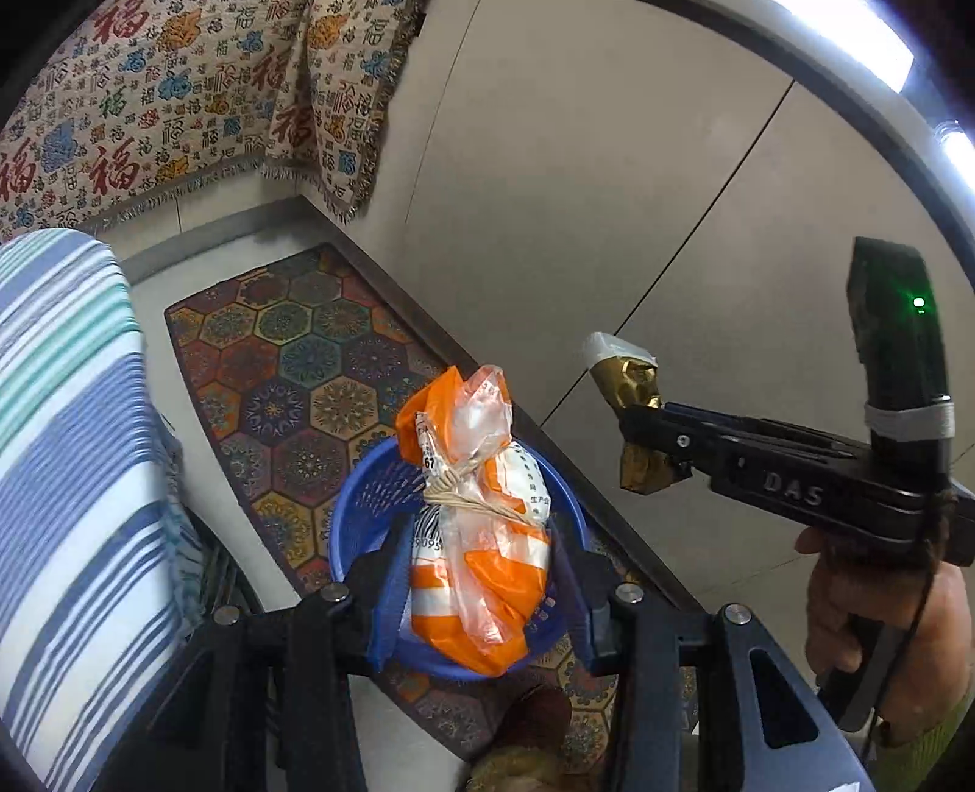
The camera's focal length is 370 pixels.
- Find the true width of the orange-and-white bag. Answer in centimeters.
= 4.0
